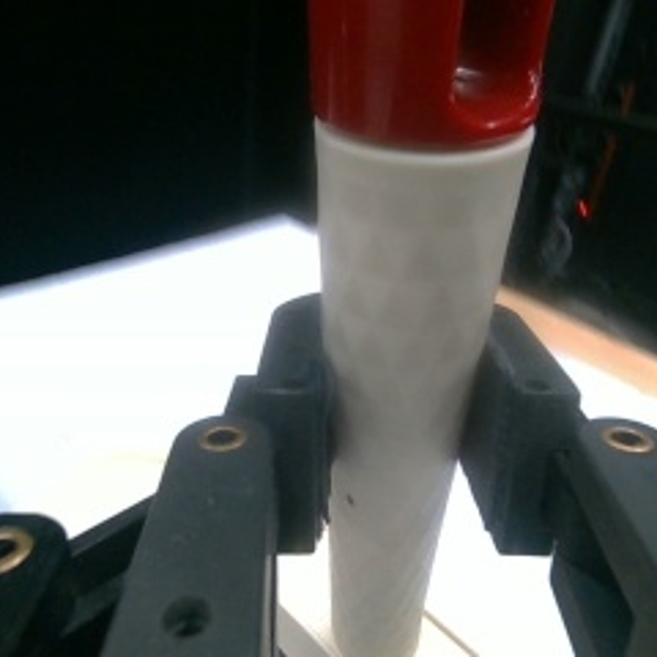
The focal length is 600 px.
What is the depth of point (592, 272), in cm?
191.5
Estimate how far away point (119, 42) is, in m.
1.007
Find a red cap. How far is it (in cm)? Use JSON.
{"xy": [431, 64], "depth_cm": 5.5}
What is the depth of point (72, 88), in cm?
97.1
